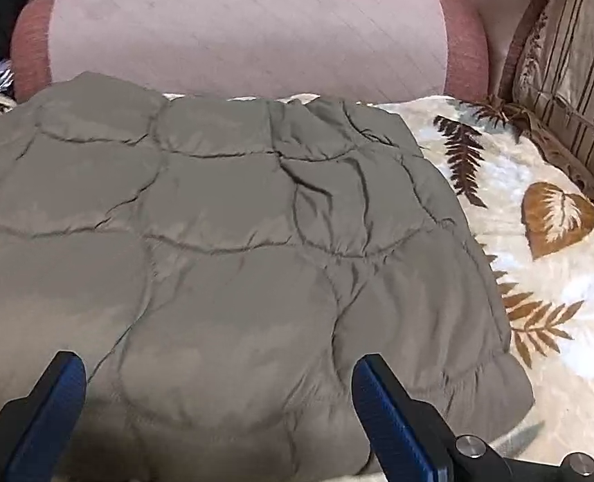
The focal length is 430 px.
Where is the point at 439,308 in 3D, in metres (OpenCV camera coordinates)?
(0.075, 0.034, 0.211)

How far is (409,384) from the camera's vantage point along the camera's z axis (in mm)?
182

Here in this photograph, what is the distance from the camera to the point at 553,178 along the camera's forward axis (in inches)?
19.07

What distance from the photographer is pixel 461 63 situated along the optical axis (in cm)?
62.1

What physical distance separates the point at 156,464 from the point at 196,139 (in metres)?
0.221

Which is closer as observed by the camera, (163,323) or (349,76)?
(163,323)

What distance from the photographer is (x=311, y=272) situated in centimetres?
22.9

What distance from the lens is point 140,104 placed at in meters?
0.308

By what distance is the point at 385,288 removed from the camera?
226 millimetres

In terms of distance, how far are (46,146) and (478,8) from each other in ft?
2.481

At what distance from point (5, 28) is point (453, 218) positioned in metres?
0.786

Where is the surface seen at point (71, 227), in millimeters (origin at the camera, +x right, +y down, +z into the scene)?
(-117, -7, 200)

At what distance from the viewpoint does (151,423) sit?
15.6 centimetres

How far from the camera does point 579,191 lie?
47.3 centimetres

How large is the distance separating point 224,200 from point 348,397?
0.131 metres

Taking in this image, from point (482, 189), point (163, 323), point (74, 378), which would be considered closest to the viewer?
point (74, 378)

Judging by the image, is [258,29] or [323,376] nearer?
[323,376]

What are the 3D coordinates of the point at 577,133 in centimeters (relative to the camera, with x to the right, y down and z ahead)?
(41.5, -15.1, 50.7)

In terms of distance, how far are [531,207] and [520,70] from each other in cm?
31.9

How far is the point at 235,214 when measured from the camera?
0.241 m

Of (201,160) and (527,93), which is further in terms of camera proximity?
(527,93)

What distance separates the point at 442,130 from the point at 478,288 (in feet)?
1.249

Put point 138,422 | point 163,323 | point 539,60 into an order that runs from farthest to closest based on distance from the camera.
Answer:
point 539,60 → point 163,323 → point 138,422
